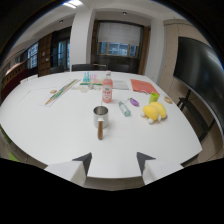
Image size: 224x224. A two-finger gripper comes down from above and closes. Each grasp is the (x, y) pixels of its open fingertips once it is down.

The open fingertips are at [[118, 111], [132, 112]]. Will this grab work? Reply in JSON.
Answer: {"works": true}

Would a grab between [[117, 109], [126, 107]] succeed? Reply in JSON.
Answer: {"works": true}

